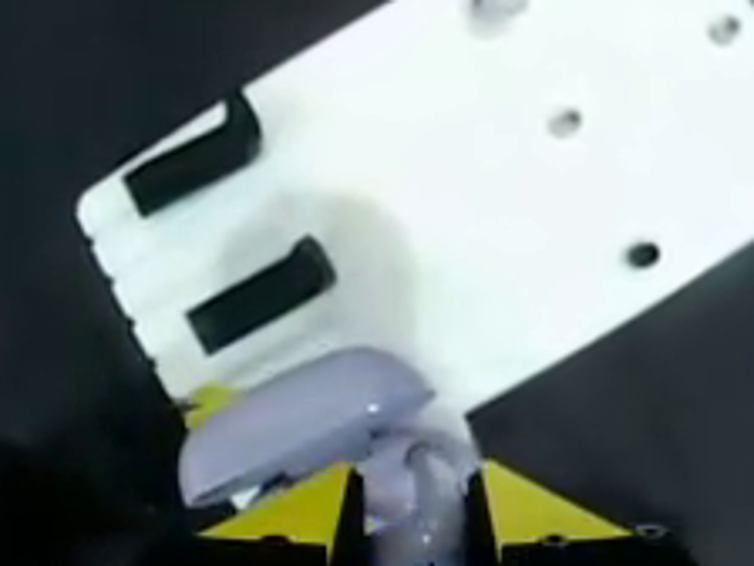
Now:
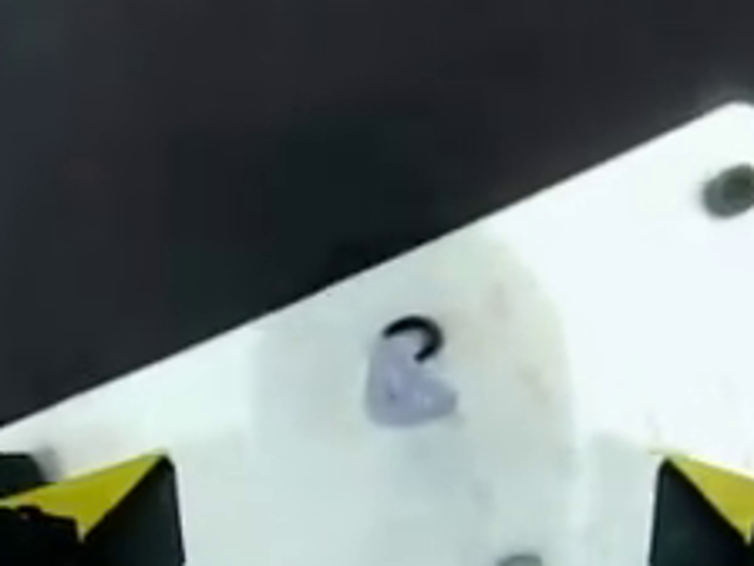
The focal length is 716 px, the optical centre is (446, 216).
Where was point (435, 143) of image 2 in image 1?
out of view
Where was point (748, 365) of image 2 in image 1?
out of view
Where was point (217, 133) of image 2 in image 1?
out of view
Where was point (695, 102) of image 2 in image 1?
out of view
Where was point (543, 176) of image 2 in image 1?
out of view
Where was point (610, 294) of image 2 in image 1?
out of view
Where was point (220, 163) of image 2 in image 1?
out of view
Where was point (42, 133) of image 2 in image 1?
out of view
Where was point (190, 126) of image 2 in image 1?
out of view
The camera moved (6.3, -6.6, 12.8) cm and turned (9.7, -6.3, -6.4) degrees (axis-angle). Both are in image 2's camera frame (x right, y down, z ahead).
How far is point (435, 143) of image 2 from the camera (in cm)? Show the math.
Match in image 1: out of view, so can't triangulate
Depth ≈ 17.6 cm
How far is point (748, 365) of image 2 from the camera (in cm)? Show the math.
Match in image 1: out of view, so can't triangulate
Depth ≈ 14.9 cm
